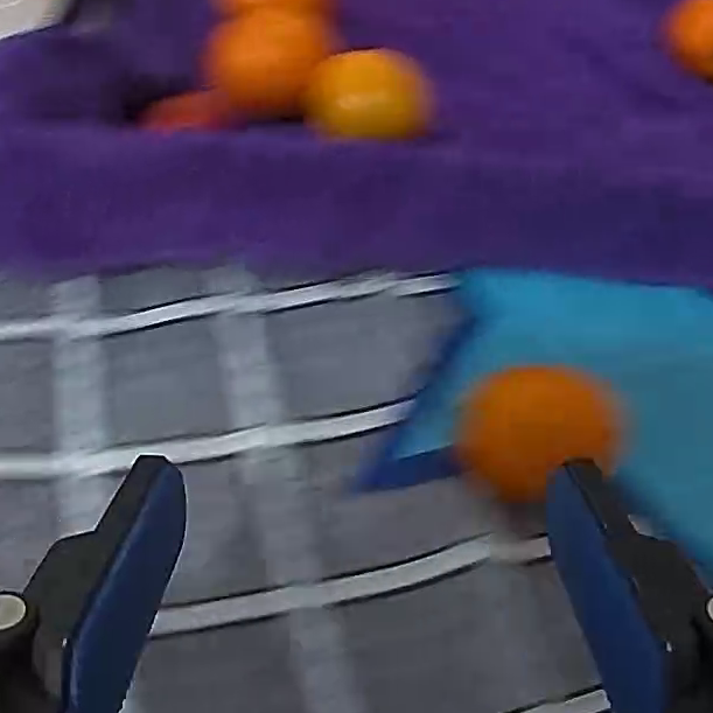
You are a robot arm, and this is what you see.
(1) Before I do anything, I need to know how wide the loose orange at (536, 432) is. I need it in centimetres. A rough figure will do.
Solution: 4 centimetres
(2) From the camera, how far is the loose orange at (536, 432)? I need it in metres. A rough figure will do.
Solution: 0.15 metres
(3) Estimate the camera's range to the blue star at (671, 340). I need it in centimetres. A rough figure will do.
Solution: 19 centimetres
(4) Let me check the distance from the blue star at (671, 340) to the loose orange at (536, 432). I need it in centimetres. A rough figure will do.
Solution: 7 centimetres
